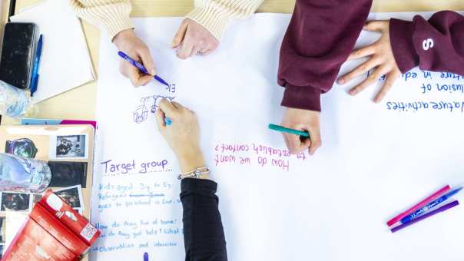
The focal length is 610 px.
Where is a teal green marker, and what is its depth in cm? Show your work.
Location: (288, 130)
Edge pixels: (267, 126), (309, 135)
Size in pixels = √((309 − 267)² + (135 − 126)²) = 43 px
Real size ≈ 8.6 cm
Depth = focal length × real size ÷ size in pixels = 610 × 8.6 ÷ 43 = 122.0 cm
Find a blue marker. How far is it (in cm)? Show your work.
Location: (36, 66)
Edge pixels: (32, 95), (41, 34)
Size in pixels = √((41 − 32)² + (95 − 34)²) = 62 px
Real size ≈ 13.3 cm
Depth = focal length × real size ÷ size in pixels = 610 × 13.3 ÷ 62 = 130.9 cm
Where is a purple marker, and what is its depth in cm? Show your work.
Location: (426, 216)
Edge pixels: (392, 230), (459, 202)
Size in pixels = √((459 − 392)² + (230 − 202)²) = 73 px
Real size ≈ 14.7 cm
Depth = focal length × real size ÷ size in pixels = 610 × 14.7 ÷ 73 = 122.8 cm
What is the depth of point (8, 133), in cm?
128.9
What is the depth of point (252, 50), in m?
1.312
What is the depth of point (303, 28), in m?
1.232
